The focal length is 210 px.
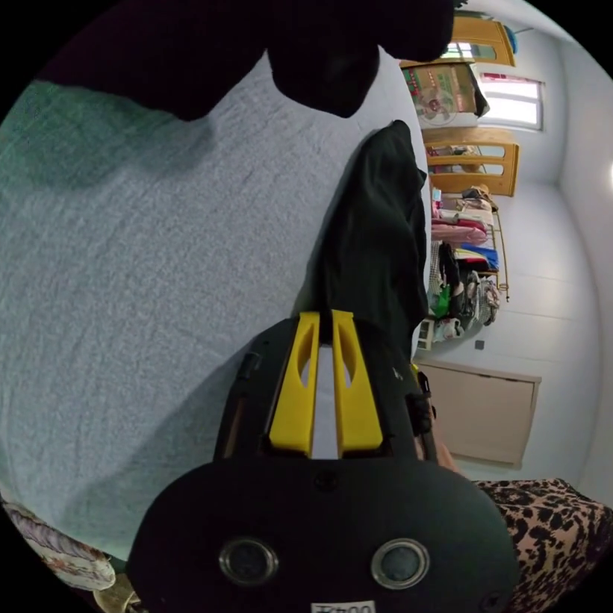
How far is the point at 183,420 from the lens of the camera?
0.10 m

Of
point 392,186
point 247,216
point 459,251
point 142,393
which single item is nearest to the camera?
point 142,393

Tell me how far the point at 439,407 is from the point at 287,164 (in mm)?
2858

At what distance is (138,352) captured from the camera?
8.1 cm

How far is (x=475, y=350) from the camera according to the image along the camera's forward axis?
2126 millimetres

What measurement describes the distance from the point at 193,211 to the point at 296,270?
3.57 inches

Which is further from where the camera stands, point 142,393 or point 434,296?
point 434,296

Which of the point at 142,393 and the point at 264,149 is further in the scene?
the point at 264,149

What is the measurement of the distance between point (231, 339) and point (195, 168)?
3.94 inches

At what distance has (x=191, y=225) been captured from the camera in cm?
9.7

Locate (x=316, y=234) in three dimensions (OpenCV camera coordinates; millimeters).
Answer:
(9, -65, 184)

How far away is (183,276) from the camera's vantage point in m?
0.10

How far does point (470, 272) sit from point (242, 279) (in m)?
2.75

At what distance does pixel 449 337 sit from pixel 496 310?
2.227ft

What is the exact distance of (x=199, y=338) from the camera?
0.353ft

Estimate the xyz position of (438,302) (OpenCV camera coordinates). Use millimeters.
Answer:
(1427, -53, 2013)

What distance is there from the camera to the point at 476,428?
1.77 metres

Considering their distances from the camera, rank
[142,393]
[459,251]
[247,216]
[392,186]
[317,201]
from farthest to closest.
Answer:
[459,251] → [392,186] → [317,201] → [247,216] → [142,393]

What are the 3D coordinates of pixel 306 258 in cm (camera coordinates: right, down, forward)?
(0.0, -4.0, 17.6)

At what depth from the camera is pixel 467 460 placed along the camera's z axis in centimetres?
167.7

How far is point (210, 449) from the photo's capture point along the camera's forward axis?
0.368 ft

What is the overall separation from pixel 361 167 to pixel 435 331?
247.6 cm
